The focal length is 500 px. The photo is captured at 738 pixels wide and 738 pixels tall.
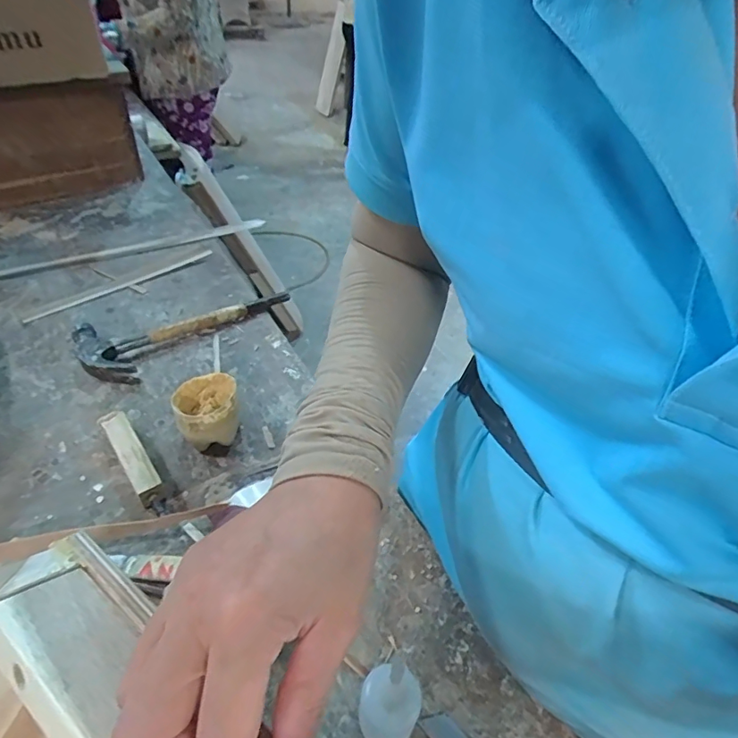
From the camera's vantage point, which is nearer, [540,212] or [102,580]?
[540,212]

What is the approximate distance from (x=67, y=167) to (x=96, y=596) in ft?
2.536

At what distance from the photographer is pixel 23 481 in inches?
16.57

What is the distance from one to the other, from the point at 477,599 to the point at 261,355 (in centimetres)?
35.1

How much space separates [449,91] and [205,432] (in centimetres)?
33.4

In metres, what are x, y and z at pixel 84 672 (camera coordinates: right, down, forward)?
(-0.113, 0.121, 0.200)

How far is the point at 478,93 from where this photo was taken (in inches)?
7.19

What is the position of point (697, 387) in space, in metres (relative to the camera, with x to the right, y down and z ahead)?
(0.106, 0.006, 0.162)

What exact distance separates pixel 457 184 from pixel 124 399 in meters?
0.415

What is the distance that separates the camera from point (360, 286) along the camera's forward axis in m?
0.336

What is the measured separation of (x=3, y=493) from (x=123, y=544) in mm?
119

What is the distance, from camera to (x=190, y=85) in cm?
156.4

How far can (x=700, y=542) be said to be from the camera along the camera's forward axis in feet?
0.676

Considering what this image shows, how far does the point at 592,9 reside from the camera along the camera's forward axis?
0.132 meters

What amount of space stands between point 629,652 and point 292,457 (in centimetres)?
18.3

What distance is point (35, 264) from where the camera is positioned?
2.195 ft

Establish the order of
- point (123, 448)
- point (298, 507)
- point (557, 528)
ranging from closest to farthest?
point (298, 507) < point (557, 528) < point (123, 448)

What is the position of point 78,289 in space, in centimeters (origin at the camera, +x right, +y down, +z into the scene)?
(-36.8, -10.1, 63.5)

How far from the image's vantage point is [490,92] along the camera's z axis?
0.587 feet

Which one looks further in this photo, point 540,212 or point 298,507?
point 298,507

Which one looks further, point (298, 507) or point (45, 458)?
point (45, 458)

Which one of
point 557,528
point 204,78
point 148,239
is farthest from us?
point 204,78

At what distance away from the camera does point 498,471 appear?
0.957ft
